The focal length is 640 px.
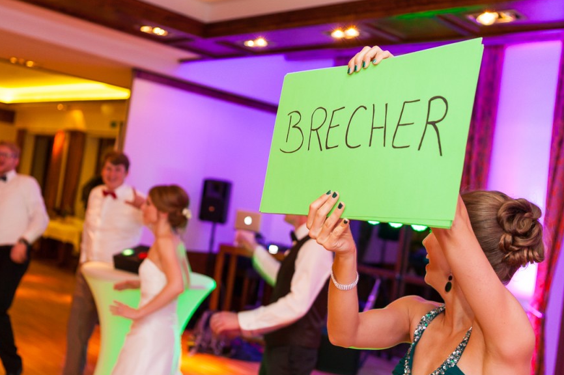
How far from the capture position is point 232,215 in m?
8.83

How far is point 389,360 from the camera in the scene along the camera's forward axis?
8.09 metres

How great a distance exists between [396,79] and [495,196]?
1.25 ft

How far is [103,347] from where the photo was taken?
4.28 meters

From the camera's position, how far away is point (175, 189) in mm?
4173

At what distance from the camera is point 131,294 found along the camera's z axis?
4.22 metres

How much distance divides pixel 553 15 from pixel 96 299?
372 cm

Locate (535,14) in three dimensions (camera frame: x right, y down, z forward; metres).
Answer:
(1.75, -1.19, 4.43)

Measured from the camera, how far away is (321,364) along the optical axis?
23.3 feet

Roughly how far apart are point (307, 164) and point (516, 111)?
5887 mm

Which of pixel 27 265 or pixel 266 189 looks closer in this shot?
pixel 266 189

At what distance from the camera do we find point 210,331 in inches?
276

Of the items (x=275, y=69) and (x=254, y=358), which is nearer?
(x=254, y=358)

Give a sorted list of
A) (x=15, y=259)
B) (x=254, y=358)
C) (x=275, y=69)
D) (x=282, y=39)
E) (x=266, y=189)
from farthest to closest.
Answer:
(x=275, y=69), (x=254, y=358), (x=282, y=39), (x=15, y=259), (x=266, y=189)

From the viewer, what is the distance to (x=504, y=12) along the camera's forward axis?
4450 mm

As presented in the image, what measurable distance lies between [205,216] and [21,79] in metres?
5.91

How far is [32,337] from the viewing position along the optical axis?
645 centimetres

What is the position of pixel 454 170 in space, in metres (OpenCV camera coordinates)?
(0.30, -0.03, 1.12)

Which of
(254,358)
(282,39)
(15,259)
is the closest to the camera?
(15,259)

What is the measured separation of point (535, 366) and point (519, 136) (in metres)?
2.29

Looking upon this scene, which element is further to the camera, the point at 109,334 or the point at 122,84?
the point at 122,84

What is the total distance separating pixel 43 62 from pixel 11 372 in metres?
4.01

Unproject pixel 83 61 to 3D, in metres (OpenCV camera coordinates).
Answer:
(-2.24, -1.42, 7.09)
